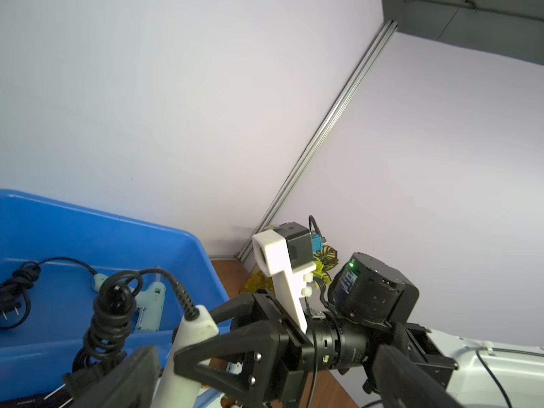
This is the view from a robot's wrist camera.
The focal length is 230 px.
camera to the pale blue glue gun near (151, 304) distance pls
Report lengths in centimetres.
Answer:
Somewhere near 43.6 cm.
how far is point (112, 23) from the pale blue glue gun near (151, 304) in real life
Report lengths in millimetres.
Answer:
Around 451 mm.
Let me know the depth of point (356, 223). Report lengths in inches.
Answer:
Roughly 28.8 in from the viewpoint.
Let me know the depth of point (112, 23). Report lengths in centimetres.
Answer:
The depth is 35.3 cm.
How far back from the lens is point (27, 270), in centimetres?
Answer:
Close to 36.6 cm.
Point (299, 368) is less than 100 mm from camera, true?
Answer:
No.
